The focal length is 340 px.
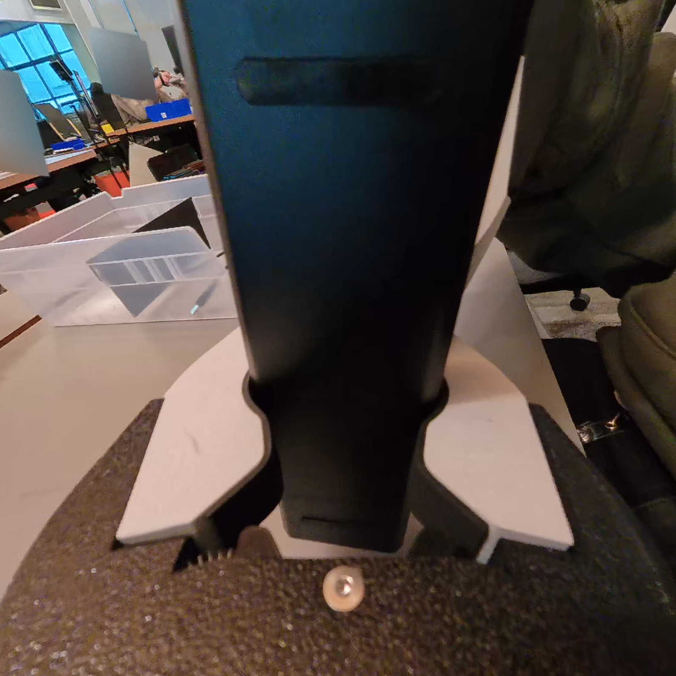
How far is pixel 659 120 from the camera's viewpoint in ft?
0.65

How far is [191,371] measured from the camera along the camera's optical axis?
100 millimetres

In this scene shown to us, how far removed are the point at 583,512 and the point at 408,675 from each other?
4.4cm

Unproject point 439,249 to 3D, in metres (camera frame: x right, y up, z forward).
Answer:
(0.018, 0.016, 0.062)

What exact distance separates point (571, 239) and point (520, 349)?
8.8 centimetres

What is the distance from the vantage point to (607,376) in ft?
0.78

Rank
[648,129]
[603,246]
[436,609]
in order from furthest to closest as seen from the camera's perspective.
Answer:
[603,246] → [648,129] → [436,609]

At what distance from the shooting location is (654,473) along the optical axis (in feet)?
0.58

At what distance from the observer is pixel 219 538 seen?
0.06 meters

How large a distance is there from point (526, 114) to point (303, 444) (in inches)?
4.67

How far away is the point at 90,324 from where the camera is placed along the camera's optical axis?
0.42 m

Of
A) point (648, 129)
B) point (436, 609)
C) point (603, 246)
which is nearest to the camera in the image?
point (436, 609)

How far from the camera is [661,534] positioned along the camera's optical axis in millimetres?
155

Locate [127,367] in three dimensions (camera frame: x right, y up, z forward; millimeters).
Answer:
(-203, -29, 330)

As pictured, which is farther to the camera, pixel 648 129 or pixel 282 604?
pixel 648 129

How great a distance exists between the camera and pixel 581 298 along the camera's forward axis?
1.34 m

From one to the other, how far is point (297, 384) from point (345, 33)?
2.55 inches

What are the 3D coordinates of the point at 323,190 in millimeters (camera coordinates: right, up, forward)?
(-3, 25, 60)

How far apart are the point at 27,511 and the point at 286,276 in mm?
273

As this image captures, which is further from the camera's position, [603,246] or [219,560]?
[603,246]

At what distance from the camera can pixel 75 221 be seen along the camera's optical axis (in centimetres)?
48.1

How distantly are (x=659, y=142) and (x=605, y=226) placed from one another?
0.05 meters

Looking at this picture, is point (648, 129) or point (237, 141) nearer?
point (237, 141)
